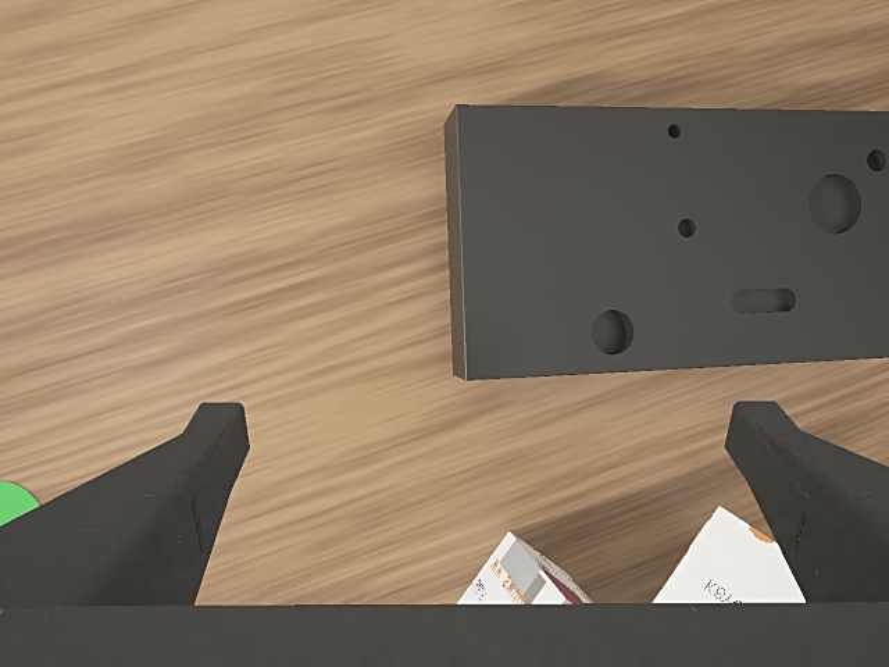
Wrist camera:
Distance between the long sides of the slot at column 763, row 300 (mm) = 10
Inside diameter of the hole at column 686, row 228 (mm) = 8
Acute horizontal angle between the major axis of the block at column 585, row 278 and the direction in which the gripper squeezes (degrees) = 2
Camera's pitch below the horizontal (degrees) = 80
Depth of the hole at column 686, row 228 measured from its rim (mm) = 6
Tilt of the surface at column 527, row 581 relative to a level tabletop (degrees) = 90
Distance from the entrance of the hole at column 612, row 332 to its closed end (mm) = 10
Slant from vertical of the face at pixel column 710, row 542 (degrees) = 43
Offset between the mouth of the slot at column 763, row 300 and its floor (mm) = 5
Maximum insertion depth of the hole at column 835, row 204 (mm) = 5
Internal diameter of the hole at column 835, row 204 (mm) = 27
